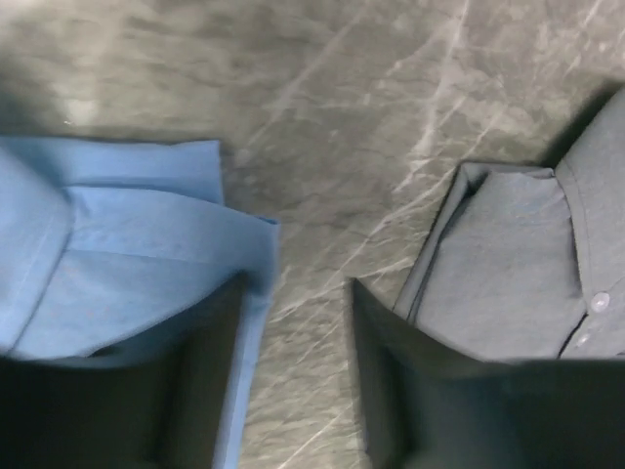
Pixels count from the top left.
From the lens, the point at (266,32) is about 0.124 m away.
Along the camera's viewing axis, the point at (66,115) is 0.118 m out.
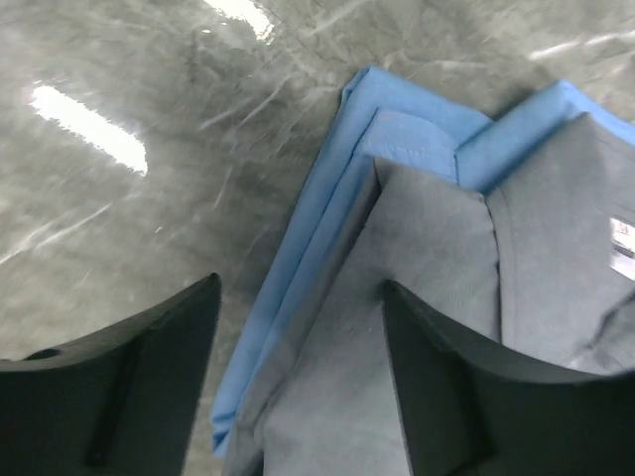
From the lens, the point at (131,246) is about 0.169 m away.
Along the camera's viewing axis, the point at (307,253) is 0.167 m out.
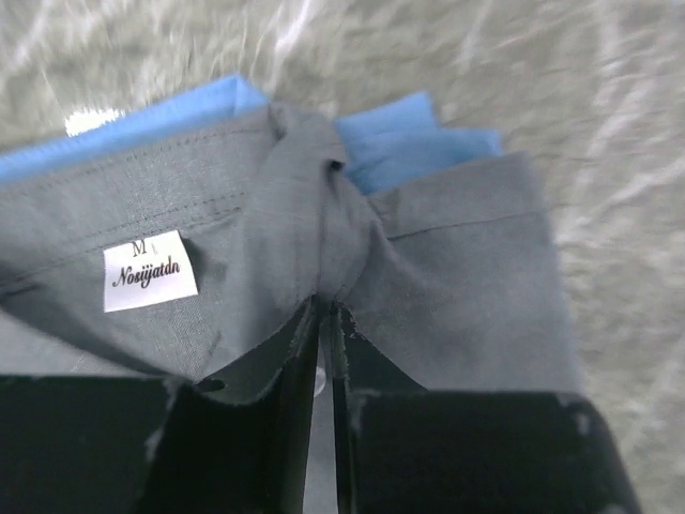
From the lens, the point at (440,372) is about 0.169 m away.
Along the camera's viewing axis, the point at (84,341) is 0.158 m out.
